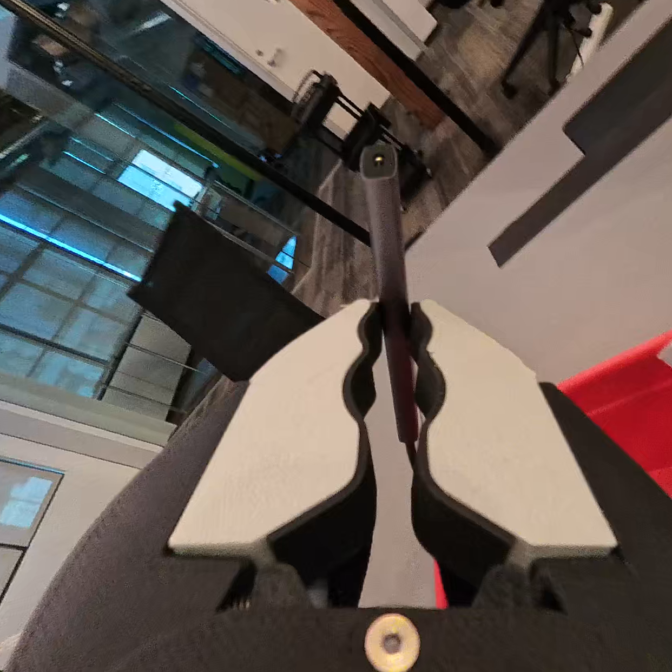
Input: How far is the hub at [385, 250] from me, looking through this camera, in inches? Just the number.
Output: 4.5
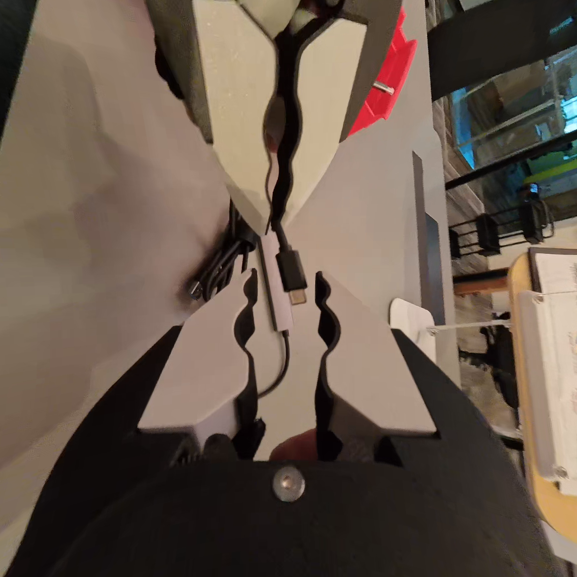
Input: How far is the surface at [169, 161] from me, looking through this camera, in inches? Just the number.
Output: 9.2
